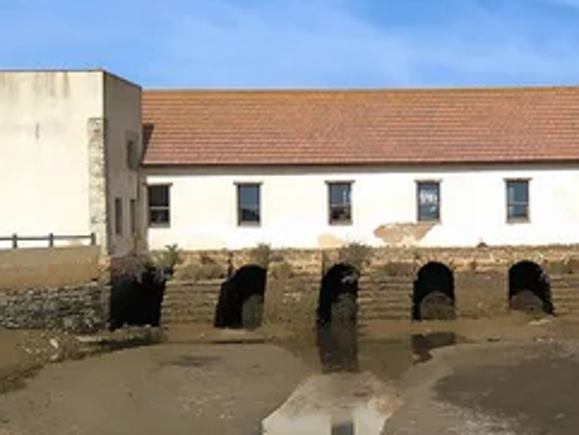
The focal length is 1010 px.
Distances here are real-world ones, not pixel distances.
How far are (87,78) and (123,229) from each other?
4.31 metres

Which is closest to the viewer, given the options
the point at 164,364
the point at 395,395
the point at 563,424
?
the point at 563,424

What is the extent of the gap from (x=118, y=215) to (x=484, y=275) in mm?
10384

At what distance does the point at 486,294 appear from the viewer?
2850 cm

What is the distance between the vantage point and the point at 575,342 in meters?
22.2

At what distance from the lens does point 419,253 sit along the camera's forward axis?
96.8ft

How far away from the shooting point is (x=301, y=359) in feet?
74.2

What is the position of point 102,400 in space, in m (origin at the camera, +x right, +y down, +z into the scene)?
(-3.13, 3.09, 17.65)

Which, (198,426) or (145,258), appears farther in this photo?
(145,258)

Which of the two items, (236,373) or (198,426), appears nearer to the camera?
(198,426)

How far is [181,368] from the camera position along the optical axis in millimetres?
20957

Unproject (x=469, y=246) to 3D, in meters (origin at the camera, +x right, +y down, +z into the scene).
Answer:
(5.35, 0.86, 29.54)

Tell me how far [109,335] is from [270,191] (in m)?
6.81

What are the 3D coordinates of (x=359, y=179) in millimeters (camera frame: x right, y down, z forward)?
(2104, -1148, 30110)

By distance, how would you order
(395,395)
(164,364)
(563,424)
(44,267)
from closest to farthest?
(563,424) → (395,395) → (164,364) → (44,267)

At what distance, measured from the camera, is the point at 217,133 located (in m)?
31.6

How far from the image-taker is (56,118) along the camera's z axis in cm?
2738

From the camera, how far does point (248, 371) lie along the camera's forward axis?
20830 millimetres

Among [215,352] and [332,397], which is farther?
[215,352]

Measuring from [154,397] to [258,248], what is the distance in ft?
40.8

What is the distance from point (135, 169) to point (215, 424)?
1553 cm

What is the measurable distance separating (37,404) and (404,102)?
60.1ft

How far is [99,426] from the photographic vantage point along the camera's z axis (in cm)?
1563
